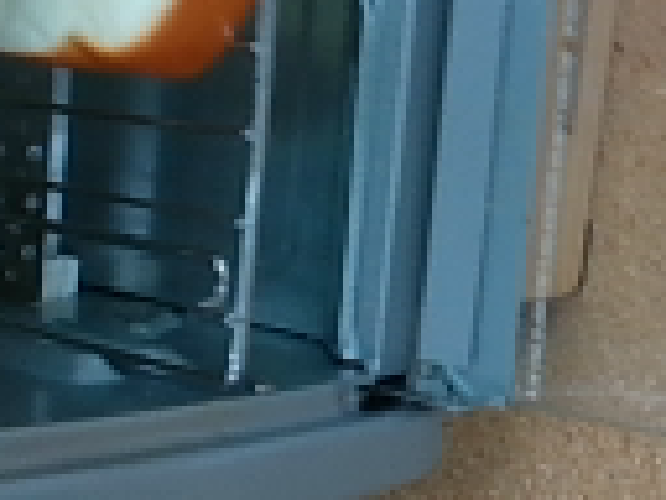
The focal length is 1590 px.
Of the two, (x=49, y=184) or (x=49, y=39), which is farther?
(x=49, y=184)

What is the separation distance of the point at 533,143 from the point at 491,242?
25 mm

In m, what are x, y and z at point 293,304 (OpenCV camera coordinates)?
(-0.010, 0.013, 0.391)

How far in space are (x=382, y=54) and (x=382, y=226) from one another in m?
0.039

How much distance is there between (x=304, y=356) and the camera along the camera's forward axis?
1.234 ft

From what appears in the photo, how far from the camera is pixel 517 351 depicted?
367 millimetres

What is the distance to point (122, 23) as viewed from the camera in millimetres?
314

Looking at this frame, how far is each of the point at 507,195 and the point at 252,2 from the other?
0.269 feet

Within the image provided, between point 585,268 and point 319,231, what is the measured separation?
0.278 feet

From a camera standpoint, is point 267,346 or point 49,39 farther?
point 267,346

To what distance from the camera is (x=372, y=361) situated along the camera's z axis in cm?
36.8

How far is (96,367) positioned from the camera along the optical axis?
1.124 feet

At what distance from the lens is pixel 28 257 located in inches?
16.68

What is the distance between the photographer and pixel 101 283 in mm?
433

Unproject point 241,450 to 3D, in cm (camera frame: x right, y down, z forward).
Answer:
(-1.9, 4.1, 33.0)

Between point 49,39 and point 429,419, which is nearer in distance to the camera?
point 49,39

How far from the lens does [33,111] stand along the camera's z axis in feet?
1.355

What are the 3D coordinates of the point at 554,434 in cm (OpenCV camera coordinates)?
(6.1, 5.1, 44.0)

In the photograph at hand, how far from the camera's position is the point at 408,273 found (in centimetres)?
37.0

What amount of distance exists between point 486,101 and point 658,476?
121mm

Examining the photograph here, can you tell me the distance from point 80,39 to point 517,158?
105 mm
